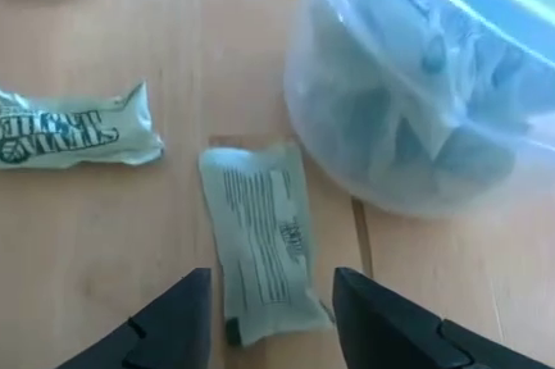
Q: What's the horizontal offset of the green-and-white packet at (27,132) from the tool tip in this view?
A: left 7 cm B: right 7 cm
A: A
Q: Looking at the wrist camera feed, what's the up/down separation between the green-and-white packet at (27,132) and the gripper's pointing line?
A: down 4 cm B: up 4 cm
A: B
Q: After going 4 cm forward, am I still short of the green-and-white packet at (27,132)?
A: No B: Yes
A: A
